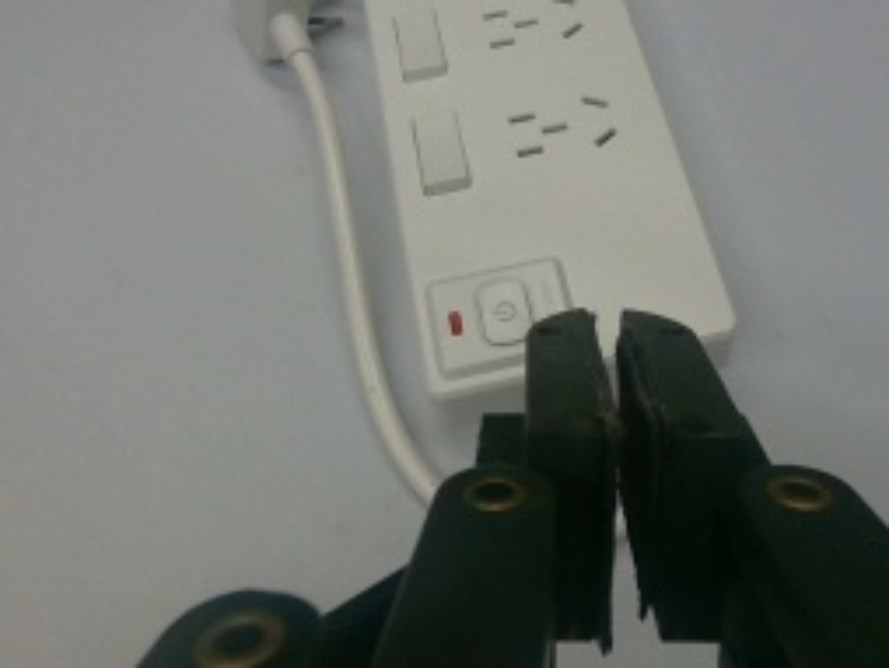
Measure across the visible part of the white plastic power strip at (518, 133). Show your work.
Real size ≈ 8.3 cm
Endpoints: (391, 156), (660, 108)
Size in pixels = sqrt((660 - 391)^2 + (156 - 108)^2) = 273 px
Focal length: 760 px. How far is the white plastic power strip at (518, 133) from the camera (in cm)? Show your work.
Depth = focal length * real size / size in pixels = 760 * 8.3 / 273 = 23.1 cm
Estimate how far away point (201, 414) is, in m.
0.226
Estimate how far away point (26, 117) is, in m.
0.277
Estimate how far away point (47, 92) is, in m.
0.282
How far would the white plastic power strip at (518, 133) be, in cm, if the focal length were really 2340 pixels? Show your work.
Depth = focal length * real size / size in pixels = 2340 * 8.3 / 273 = 71.1 cm
